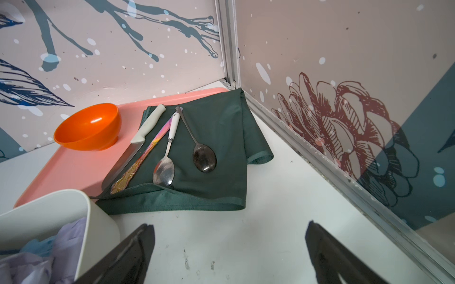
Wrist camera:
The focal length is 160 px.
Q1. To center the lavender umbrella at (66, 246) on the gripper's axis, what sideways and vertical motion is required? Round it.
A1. 16 centimeters to the left and 6 centimeters down

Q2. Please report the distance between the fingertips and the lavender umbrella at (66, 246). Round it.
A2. approximately 17 centimeters

